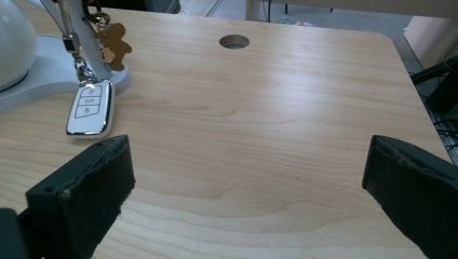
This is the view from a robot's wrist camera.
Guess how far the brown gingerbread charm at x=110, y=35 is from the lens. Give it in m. Around 0.261 metres.
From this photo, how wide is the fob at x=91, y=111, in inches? Around 1.5 inches, I'd say.
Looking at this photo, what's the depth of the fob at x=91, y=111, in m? It's 0.236 metres away.
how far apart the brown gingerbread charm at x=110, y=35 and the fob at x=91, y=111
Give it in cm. It's about 9.1 centimetres.
